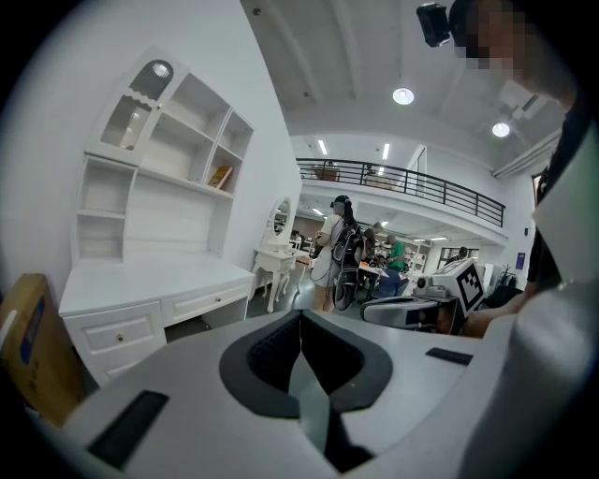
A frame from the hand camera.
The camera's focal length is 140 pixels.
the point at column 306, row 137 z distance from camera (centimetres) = 485.9
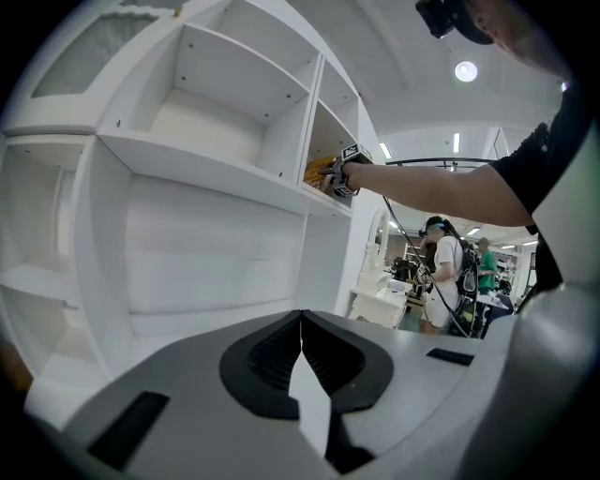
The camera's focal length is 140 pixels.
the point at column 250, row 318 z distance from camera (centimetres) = 55.1
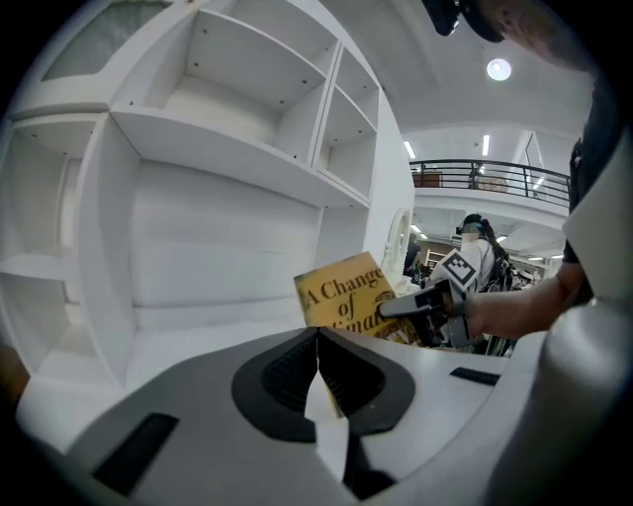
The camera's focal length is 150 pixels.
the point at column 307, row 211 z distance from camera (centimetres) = 63.5
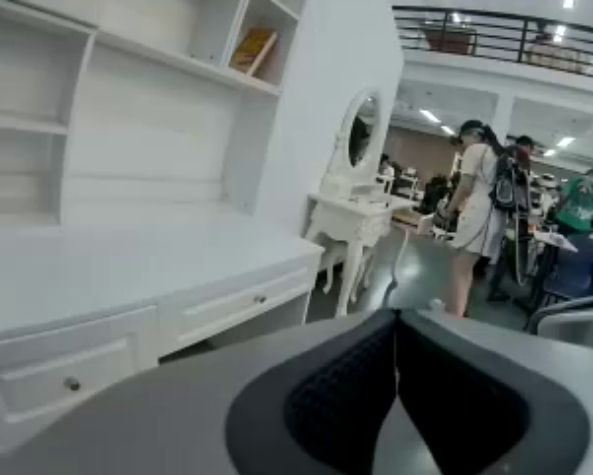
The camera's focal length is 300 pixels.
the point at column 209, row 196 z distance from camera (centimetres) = 137.1
